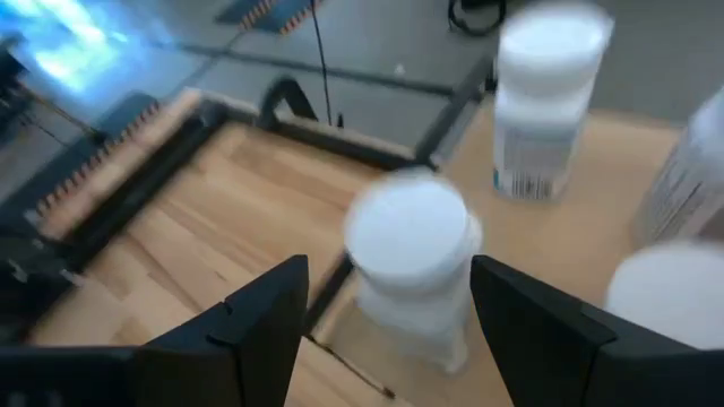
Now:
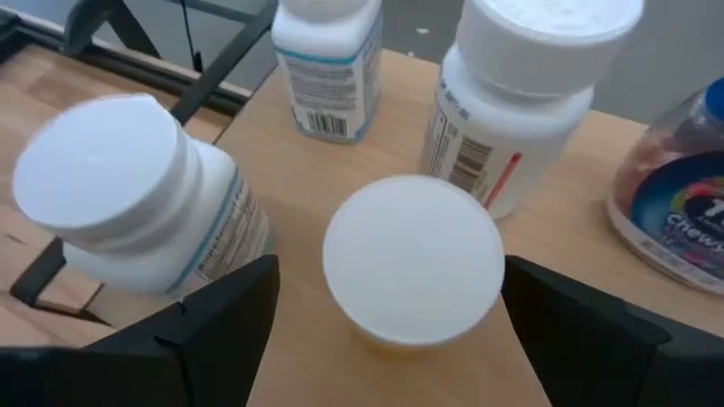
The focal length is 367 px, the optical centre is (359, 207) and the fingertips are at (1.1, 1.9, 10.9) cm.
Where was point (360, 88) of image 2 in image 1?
[572, 154]
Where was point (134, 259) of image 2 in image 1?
[422, 308]
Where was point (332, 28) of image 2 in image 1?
[556, 104]
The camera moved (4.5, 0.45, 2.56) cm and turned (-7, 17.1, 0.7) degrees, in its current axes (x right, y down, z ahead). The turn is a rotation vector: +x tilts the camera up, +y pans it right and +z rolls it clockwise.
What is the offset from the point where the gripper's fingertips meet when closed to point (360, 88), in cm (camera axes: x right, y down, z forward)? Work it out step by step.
In image 1: (572, 154)
Lens distortion: small
Without the rotation = (572, 154) rotated by (7, -17.1, -0.7) degrees = (446, 114)
Disparity in x = 446 - 360 = 86 px
Pixels from centre = 446 - 359 = 87 px
Depth = (focal length × move right - pixels from centre × move ahead) / disparity = (367 × 4.5 - 87 × 2.56) / 86 = (1651.5 - 222.72) / 86 = 1428.78 / 86 = 16.6 cm
Right of the camera = (x - centre x) × depth / focal length = (360 - 359) × 16.6 / 367 = 0.0 cm
Down from the camera = (y - centre y) × depth / focal length = (88 - 207) × 16.6 / 367 = -5.4 cm
From the fingertips = (right, down, depth) - fingertips = (0.0, -5.4, 16.6) - (1.1, 1.9, 10.9) = (-1.1, -7.3, 5.7) cm
Would closing now pinch that exact spot? no
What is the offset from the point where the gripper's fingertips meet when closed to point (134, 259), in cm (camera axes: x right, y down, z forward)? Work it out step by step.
In image 1: (422, 308)
Lens distortion: small
Without the rotation = (422, 308) rotated by (7, -17.1, -0.7) degrees = (312, 260)
Disparity in x = 312 - 134 = 178 px
Pixels from centre = 312 - 359 = -47 px
Depth = (focal length × move right - pixels from centre × move ahead) / disparity = (367 × 4.5 - (-47) × 2.56) / 178 = (1651.5 - (-120.32)) / 178 = 1771.82 / 178 = 10.0 cm
Right of the camera = (x - centre x) × depth / focal length = (134 - 359) × 10.0 / 367 = -6.1 cm
Down from the camera = (y - centre y) × depth / focal length = (259 - 207) × 10.0 / 367 = 1.4 cm
From the fingertips = (right, down, depth) - fingertips = (-6.1, 1.4, 10.0) - (1.1, 1.9, 10.9) = (-7.2, -0.5, -0.9) cm
Would closing now pinch that exact spot? no
